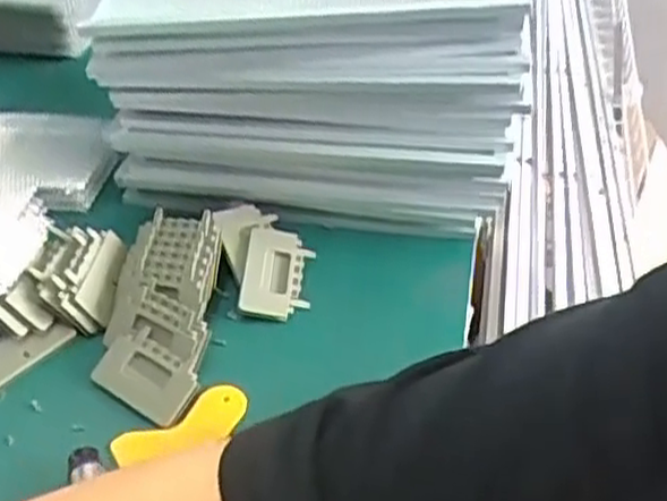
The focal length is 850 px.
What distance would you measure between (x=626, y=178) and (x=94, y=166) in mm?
734

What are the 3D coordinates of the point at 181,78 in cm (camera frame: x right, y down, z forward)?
(-12.2, -13.8, 68.1)

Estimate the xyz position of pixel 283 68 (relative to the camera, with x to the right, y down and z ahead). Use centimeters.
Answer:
(-3.8, -14.0, 65.5)

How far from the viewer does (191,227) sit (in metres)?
0.71

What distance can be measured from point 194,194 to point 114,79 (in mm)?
139

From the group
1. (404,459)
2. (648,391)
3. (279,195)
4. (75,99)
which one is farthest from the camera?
(75,99)

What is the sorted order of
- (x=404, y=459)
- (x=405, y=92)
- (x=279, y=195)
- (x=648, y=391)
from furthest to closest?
1. (x=279, y=195)
2. (x=405, y=92)
3. (x=404, y=459)
4. (x=648, y=391)

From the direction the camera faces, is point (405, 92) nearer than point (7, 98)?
Yes

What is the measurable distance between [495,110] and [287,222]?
216 millimetres

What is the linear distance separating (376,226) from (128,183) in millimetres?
239

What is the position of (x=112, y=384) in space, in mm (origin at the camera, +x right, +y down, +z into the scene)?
(-169, 103, 646)

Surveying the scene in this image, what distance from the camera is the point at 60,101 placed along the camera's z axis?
3.582 feet

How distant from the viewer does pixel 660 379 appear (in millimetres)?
239

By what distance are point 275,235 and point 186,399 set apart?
18.4 cm

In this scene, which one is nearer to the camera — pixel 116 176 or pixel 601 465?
pixel 601 465

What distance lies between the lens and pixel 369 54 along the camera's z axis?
0.66 metres

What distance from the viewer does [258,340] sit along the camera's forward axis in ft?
2.26

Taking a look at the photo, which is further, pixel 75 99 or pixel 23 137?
pixel 75 99

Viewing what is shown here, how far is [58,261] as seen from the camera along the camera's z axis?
2.284 feet

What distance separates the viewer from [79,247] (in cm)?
70.9

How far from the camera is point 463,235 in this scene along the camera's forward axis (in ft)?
2.47

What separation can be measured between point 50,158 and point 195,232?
0.788 ft

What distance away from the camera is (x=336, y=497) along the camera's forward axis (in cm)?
27.1
